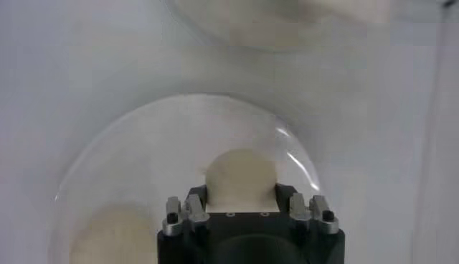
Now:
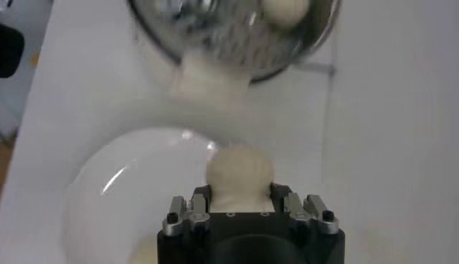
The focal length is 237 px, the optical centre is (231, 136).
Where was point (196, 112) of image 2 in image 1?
[244, 71]
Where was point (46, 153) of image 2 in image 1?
[21, 140]
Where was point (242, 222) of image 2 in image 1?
on the gripper
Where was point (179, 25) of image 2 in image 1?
out of view
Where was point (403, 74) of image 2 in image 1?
out of view
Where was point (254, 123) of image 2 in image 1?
[330, 87]
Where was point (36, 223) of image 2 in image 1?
[17, 245]
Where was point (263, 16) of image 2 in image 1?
out of view
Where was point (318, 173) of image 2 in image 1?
[421, 161]
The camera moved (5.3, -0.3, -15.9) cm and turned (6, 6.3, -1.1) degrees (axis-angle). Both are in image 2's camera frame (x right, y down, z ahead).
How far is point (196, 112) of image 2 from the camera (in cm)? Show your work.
Same point in image 1: (244, 71)
Lens distortion: small
Without the rotation = (244, 71) rotated by (-6, -6.3, 1.1) degrees = (219, 97)
Parallax in x = 219 - 196 = 23 px
Pixels from centre = 219 - 231 = -12 px
Depth = (focal length · move right - pixels from centre · move ahead) / parallax = (237 · 5.3 - (-12) · (-15.9)) / 23 = (1256.1 - 190.8) / 23 = 1065.3 / 23 = 46.3 cm
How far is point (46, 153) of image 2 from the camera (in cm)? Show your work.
Same point in image 1: (21, 140)
Lens distortion: small
Without the rotation = (21, 140) rotated by (-6, -6.3, 1.1) degrees = (-33, 162)
Parallax in x = -33 - 46 = -79 px
Pixels from centre = -33 - 231 = -264 px
Depth = (focal length · move right - pixels from centre · move ahead) / parallax = (237 · 5.3 - (-264) · (-15.9)) / (-79) = (1256.1 - 4197.6) / (-79) = -2941.5 / (-79) = 37.2 cm
